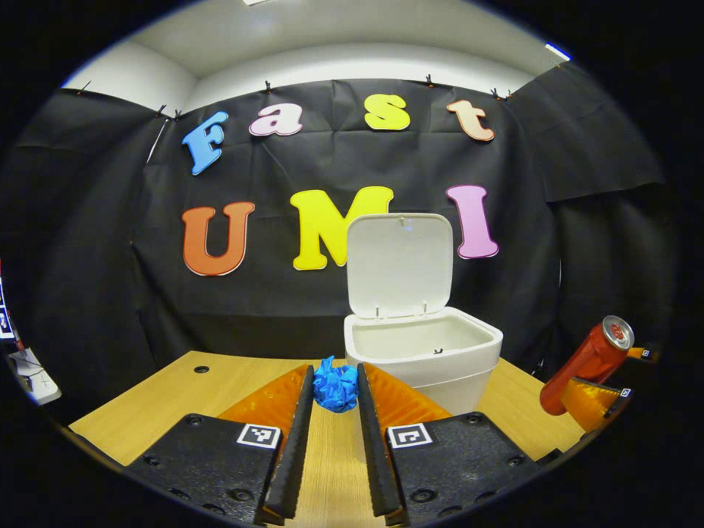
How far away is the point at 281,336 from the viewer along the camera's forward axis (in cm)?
65.5

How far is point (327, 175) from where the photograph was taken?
0.709 m

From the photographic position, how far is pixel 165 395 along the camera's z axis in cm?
34.4

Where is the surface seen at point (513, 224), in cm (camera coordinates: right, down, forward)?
(58.2, -16.3, 68.8)

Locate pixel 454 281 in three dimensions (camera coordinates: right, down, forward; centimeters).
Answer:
(33.6, 6.2, 71.7)

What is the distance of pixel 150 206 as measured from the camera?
24.22 inches

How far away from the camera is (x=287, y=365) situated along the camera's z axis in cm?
60.9

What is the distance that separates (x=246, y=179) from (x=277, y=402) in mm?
789

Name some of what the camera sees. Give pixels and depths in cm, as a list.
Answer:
- wooden desk (180, 396): 36.4 cm
- blue paper ball (335, 389): 11.5 cm

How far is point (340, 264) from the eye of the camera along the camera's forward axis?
0.699 meters

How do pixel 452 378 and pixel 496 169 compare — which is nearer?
pixel 452 378

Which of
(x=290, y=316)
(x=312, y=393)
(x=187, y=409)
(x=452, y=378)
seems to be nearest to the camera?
(x=312, y=393)

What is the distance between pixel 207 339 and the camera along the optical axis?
63.9 cm

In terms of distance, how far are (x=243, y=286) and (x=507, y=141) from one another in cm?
114.6

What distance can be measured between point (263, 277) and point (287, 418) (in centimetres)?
64.6

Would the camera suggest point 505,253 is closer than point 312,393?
No

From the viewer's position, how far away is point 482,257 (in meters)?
0.713

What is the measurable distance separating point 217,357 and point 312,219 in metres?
0.595
